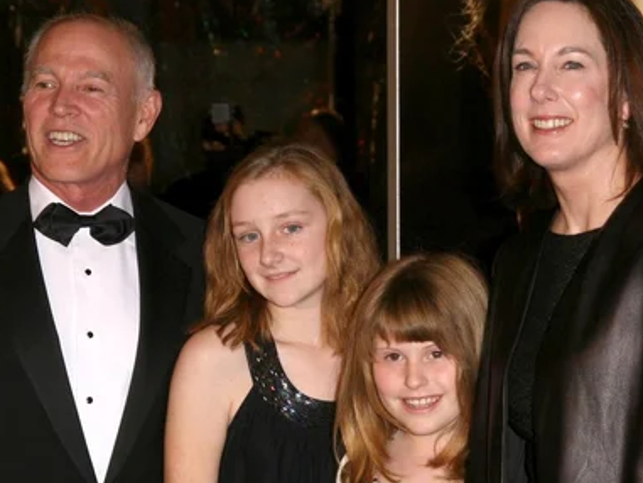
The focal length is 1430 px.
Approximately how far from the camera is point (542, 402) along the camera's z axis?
222 cm

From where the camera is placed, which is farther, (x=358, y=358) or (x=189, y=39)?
(x=189, y=39)

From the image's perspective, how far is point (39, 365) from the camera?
2764 mm

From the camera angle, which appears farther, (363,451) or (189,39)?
(189,39)

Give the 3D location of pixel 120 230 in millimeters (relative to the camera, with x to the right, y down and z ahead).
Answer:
(-411, -22, 2938)

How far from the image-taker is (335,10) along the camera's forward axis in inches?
165

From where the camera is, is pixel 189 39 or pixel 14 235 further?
pixel 189 39

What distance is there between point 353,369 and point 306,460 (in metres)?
0.21

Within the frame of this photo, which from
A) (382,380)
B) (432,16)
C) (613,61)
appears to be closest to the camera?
(613,61)

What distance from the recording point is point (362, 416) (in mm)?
2699

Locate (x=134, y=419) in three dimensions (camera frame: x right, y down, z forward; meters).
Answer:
(-0.37, 0.35, 2.81)

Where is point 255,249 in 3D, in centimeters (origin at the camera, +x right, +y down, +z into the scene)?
(-13, 1, 280)

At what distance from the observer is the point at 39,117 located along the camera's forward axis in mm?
2933

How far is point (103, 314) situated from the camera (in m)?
2.87

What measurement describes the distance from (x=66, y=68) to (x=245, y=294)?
0.61 meters

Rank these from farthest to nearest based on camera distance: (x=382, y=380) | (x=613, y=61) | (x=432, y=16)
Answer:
(x=432, y=16) > (x=382, y=380) > (x=613, y=61)

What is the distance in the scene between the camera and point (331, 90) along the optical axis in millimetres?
4198

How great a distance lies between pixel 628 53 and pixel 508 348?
514 millimetres

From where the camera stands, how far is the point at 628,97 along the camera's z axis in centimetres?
223

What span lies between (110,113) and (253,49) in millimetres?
1352

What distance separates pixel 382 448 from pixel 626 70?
899mm

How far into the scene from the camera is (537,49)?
2302 millimetres

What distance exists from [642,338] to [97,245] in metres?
1.23
